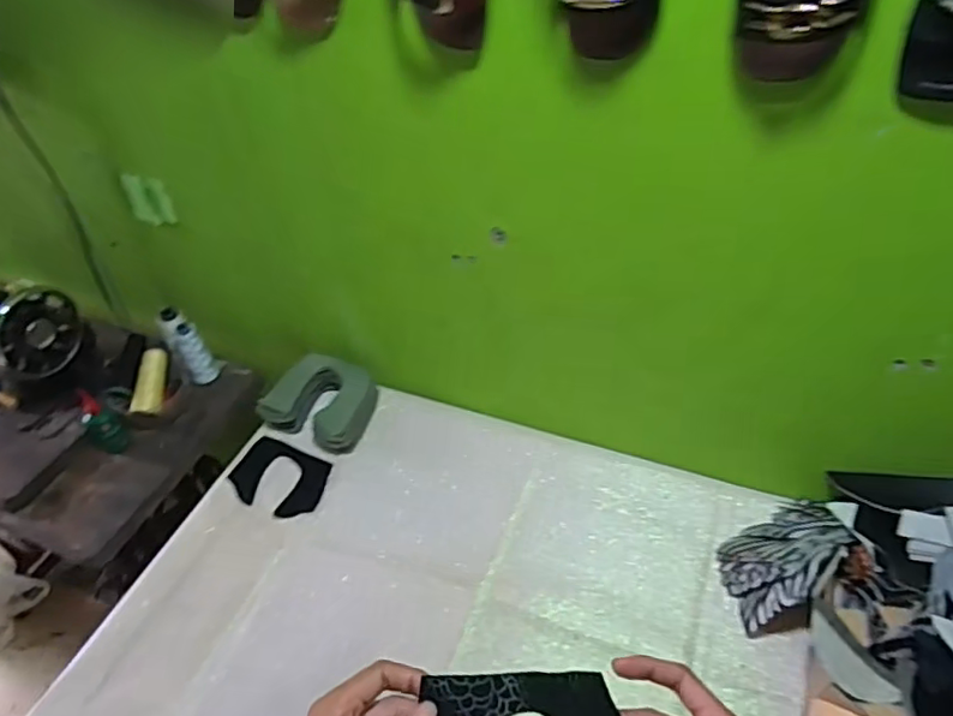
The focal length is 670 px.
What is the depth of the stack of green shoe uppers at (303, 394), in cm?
105.8
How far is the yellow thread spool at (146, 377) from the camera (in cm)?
108.6
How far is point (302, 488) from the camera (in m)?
0.999
